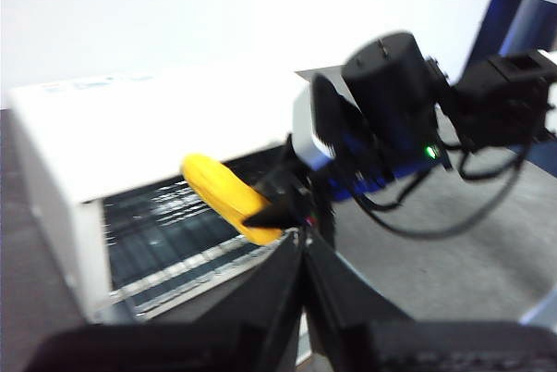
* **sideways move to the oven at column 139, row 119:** left by 6.9 in
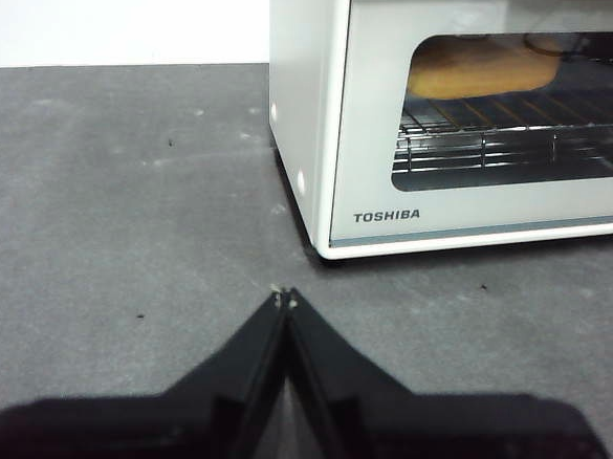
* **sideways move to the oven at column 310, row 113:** right by 0.5 in
